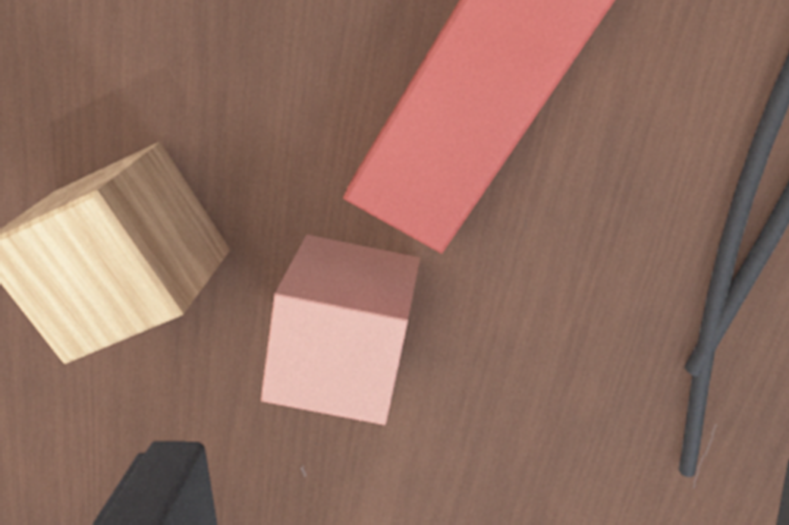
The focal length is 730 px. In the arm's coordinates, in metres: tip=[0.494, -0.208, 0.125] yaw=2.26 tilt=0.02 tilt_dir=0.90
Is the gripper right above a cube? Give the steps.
Cube: at (110, 254)
Where the gripper would land: (494, 160)
Error right in the image: about -0.112 m
Error up in the image: about -0.022 m
Image right, in the arm's axes = (cos(yaw), sin(yaw)) = (cos(2.26), sin(2.26)) = (-0.636, 0.772)
Image up, in the arm's axes = (-sin(yaw), cos(yaw)) = (-0.772, -0.636)
Move = error right * image right + error up * image up = -0.112 * (-0.636, 0.772) + (-0.022) * (-0.772, -0.636) = (0.088, -0.072) m
Target = tip + move = (0.494, -0.208) + (0.088, -0.072) = (0.582, -0.280) m
Length of the move = sqrt(0.088^2 + (-0.072)^2) = 0.114 m
Lined up (within 0.02 m)? 0.114 >= 0.02, so no
